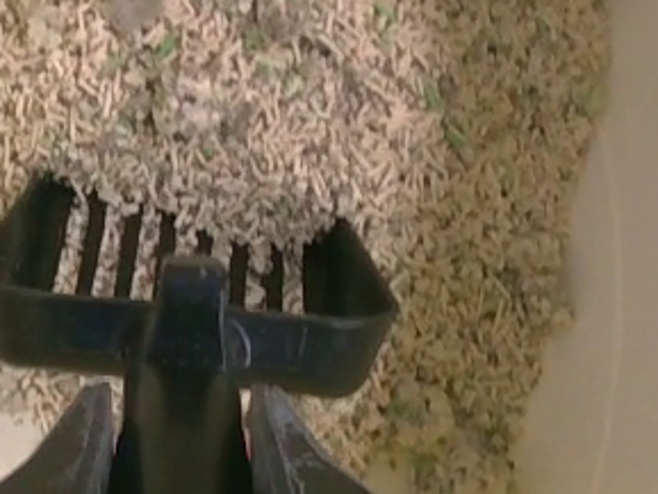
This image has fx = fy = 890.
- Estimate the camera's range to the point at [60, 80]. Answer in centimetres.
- 27.3 cm
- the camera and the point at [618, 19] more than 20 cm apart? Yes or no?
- yes
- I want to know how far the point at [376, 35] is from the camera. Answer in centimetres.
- 28.0 cm
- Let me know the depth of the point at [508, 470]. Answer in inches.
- 11.9 in
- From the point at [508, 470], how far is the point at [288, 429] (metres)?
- 0.200 m
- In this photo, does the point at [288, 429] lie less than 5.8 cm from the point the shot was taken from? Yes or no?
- no
